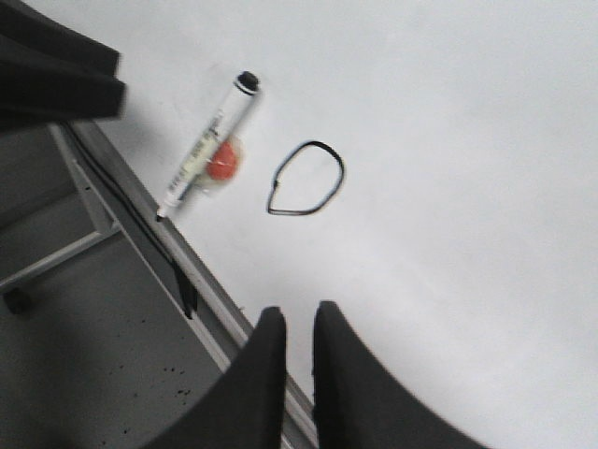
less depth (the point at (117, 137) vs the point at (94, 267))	the point at (117, 137)
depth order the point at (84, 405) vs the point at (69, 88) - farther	the point at (84, 405)
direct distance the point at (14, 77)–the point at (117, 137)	20.8 cm
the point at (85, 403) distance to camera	110.6 cm
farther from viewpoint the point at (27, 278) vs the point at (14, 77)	the point at (27, 278)
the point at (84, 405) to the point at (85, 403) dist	0.4 cm
